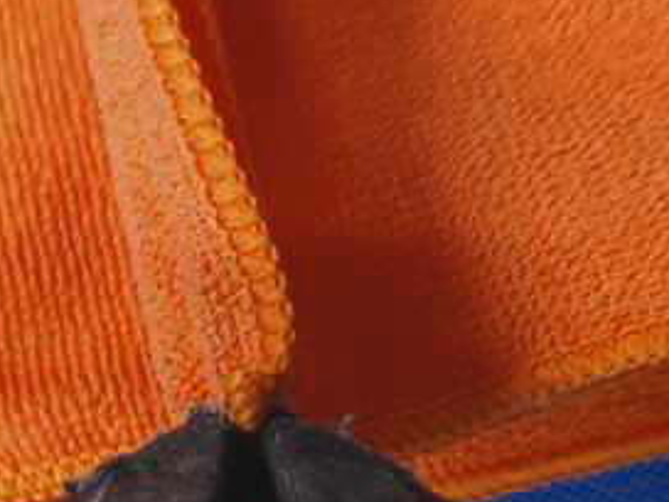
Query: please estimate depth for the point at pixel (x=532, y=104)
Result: Approx. 7.2 inches
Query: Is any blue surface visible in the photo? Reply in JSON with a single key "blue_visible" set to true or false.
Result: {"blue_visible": true}
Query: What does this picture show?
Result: It is a close-up of orange fabric with stitched edges, with the dark tips of a gripper at a seam.
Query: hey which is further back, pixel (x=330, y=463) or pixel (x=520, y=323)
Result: Pixel (x=520, y=323)
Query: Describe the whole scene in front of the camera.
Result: Orange textured fabric fills most of the view, with thick overlocked stitching along its edges and a seam running down the left of centre. Two dark gripper tips meet at the bottom, right by the end of the stitched seam. A patch of blue surface shows in the bottom right corner.
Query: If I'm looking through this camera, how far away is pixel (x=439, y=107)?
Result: Approx. 7.3 inches
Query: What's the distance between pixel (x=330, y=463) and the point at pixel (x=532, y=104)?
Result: Approx. 2.4 inches
